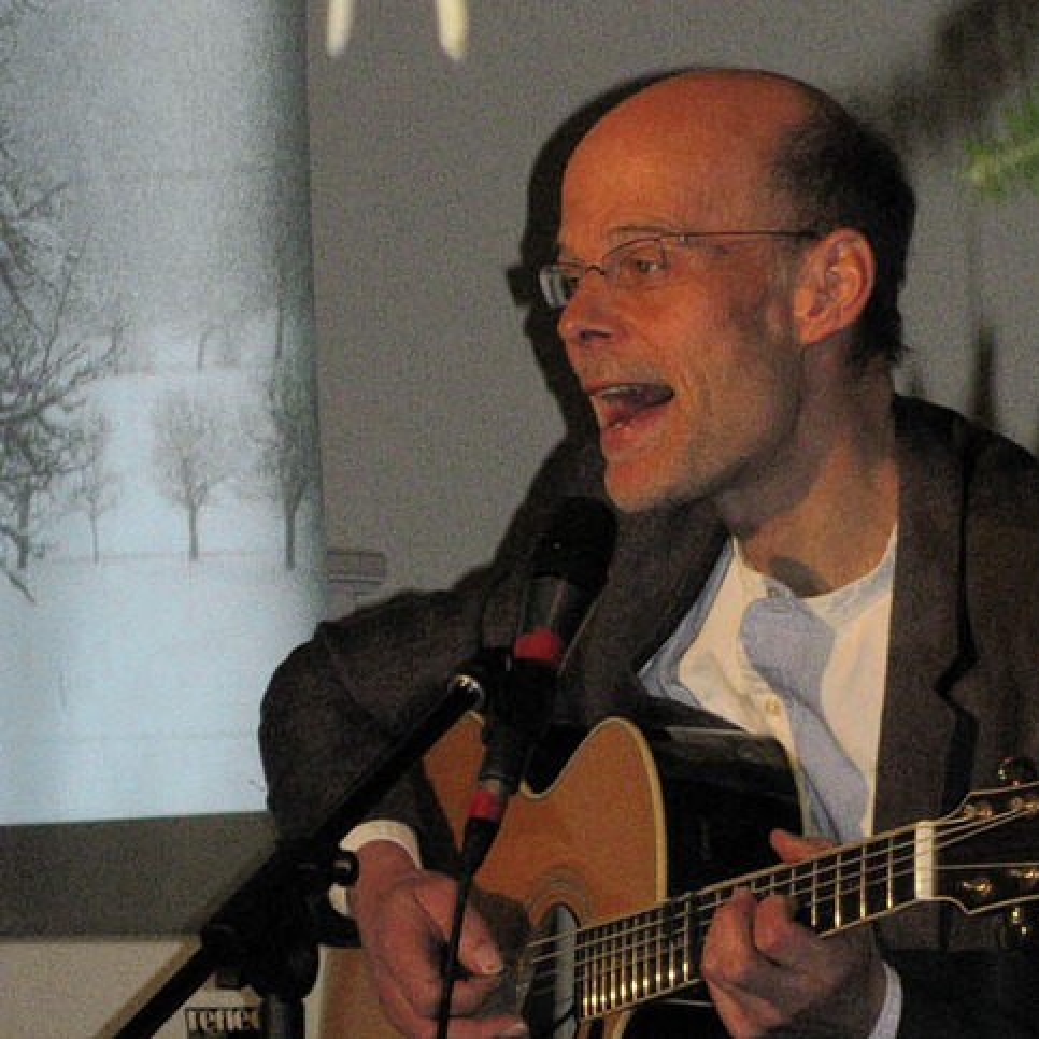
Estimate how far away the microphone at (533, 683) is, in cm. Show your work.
Opposite edges: (591, 498), (465, 875)
Physical span across the line of sight ≈ 17.6 cm
Span in the image = √((591 - 465)² + (875 - 498)²) = 397 px
Focal length ≈ 9460 px
Distance from the camera = focal length × physical span / span in the image = 9460 × 17.6 / 397 = 419.4 cm
